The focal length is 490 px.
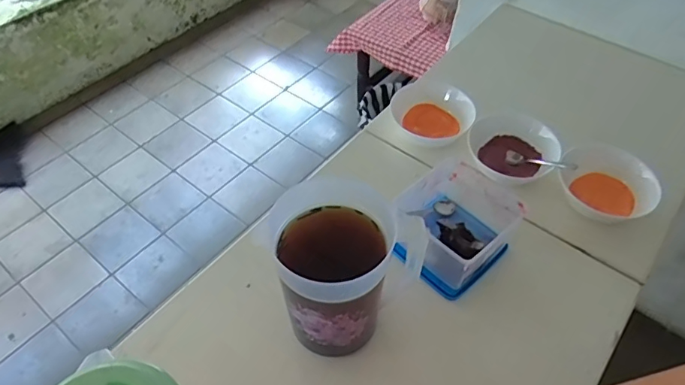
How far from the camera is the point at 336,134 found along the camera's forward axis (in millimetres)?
2217

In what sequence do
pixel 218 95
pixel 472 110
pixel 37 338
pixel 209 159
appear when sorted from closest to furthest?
pixel 472 110, pixel 37 338, pixel 209 159, pixel 218 95

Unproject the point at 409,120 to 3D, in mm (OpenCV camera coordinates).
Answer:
(127, -135, 918)

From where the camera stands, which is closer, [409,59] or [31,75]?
[409,59]

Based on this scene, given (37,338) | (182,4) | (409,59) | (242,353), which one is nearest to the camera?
(242,353)

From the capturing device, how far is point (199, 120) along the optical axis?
7.121ft

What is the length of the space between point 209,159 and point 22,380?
3.204 feet

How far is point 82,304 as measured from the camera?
1.559m

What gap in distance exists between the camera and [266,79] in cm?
242.0

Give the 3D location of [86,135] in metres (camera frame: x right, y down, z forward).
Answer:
(-1.100, -0.244, 2.096)

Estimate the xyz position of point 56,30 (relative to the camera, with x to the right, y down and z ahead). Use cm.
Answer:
(-121.3, -68.7, 206.8)

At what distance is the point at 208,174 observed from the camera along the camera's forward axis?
1.953 metres

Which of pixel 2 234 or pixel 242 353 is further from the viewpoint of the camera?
pixel 2 234

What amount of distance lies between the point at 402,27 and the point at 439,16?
13.8cm

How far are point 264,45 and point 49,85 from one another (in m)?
1.021

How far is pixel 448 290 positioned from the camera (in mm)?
675

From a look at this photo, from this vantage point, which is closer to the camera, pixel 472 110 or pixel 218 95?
pixel 472 110

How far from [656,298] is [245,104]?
5.714ft

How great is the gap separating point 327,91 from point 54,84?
48.60 inches

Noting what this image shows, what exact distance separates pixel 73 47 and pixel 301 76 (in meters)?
1.028

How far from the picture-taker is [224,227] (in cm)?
177.4

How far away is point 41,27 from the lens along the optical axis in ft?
6.600

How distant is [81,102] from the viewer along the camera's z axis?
224.4 centimetres
